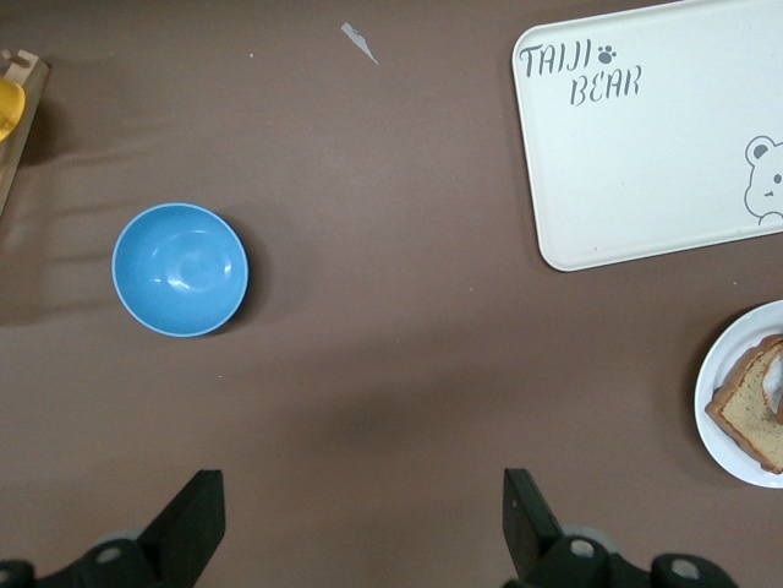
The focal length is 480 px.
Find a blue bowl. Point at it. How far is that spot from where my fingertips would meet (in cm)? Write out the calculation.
Where the fingertips would meet: pixel (365, 478), depth ~ 16.4 cm
Blue bowl: pixel (178, 260), depth ~ 50.5 cm
Forward = object depth - fingertip depth = 50.5 - 16.4 = 34.1 cm
Right of the fingertips ~ -22.2 cm
Down from the fingertips ~ -10.4 cm
Straight-line distance = sqrt(forward**2 + right**2 + down**2) = sqrt(34.1**2 + (-22.2)**2 + (-10.4)**2) = 42.0 cm
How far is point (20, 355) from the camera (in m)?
0.523
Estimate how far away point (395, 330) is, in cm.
53.5
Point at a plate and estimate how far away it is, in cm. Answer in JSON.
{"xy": [762, 321], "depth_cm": 52.8}
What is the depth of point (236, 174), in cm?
51.2
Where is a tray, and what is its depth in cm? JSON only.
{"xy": [651, 119], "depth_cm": 52.0}
